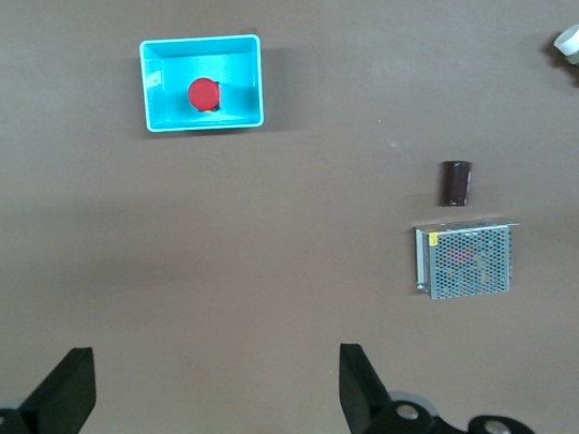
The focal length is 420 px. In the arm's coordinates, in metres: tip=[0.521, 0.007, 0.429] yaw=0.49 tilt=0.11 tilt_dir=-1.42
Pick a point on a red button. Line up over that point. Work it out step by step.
Red button: pixel (203, 92)
Where the gripper would land: (250, 182)
Offset right in the image ≈ -0.051 m
Offset up in the image ≈ 0.121 m
Image right, in the arm's axes = (cos(yaw), sin(yaw)) = (cos(0.49), sin(0.49)) = (0.882, 0.471)
Image up, in the arm's axes = (-sin(yaw), cos(yaw)) = (-0.471, 0.882)
Move = offset right × image right + offset up × image up = -0.051 × (0.882, 0.471) + 0.121 × (-0.471, 0.882) = (-0.102, 0.083) m
New position = tip + move = (0.521, 0.007) + (-0.102, 0.083) = (0.419, 0.090) m
Length of the move = √((-0.102)² + 0.083²) = 0.132 m
Lined up to begin with (within 0.02 m)? 0.132 ≥ 0.02, so no
